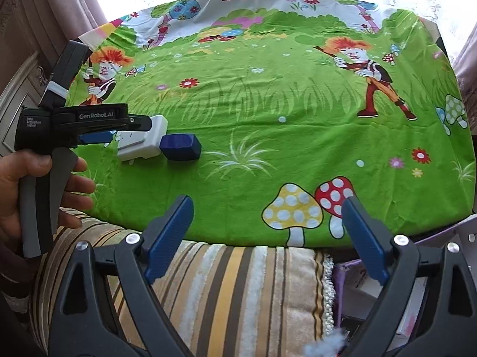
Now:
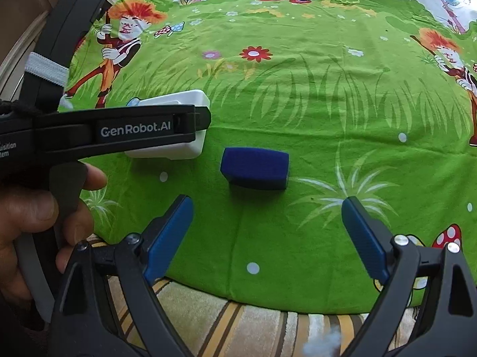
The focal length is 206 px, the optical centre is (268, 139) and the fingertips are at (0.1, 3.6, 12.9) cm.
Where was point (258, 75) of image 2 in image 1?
[189, 96]
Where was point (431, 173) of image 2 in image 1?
[309, 140]
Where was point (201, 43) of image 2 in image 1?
[156, 79]
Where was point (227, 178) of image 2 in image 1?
[167, 157]
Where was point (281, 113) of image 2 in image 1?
[199, 117]
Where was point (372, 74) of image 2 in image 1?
[265, 82]
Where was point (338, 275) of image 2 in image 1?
[232, 210]
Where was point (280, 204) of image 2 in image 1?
[195, 167]
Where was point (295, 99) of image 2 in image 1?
[209, 107]
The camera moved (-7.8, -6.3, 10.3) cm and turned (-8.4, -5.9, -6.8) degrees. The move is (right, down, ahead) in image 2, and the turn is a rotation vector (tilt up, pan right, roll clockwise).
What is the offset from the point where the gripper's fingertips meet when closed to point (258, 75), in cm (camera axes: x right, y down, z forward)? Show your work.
Match in image 1: (189, 96)
Lens distortion: too large to triangulate
Depth by eye ≈ 22.0 cm
Right of the camera ≈ -1.0 cm
Down from the camera ≈ -7.1 cm
From the fingertips = (right, down, depth) − fingertips = (-1.0, -7.1, 22.0) − (0.1, 3.6, 12.9) = (-1.1, -10.7, 9.1) cm
Would the fingertips close on that exact spot? no
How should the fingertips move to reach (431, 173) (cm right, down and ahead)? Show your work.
Match in image 1: (309, 140)
Lens distortion: too large to triangulate
Depth by eye ≈ 15.3 cm
Right of the camera ≈ 16.0 cm
Down from the camera ≈ 3.4 cm
From the fingertips = (right, down, depth) − fingertips = (16.0, 3.4, 15.3) − (0.1, 3.6, 12.9) = (15.9, -0.2, 2.4) cm
Would the fingertips close on that exact spot? no
